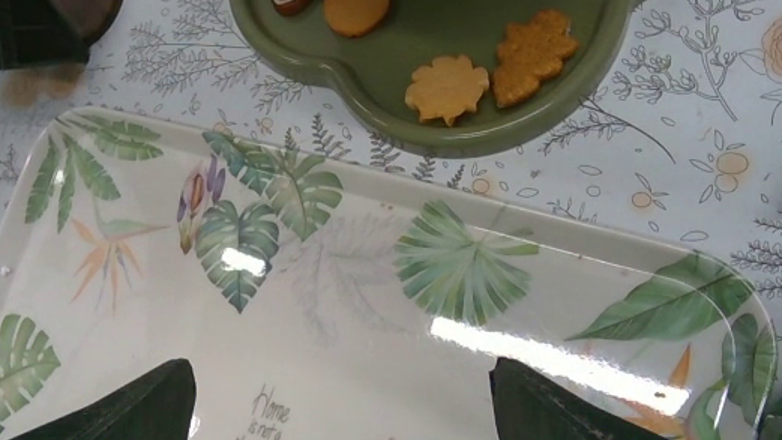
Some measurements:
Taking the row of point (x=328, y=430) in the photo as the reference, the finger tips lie above it.
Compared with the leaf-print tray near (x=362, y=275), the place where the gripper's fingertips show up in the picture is lower.
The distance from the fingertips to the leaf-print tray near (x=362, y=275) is 17.4 centimetres.
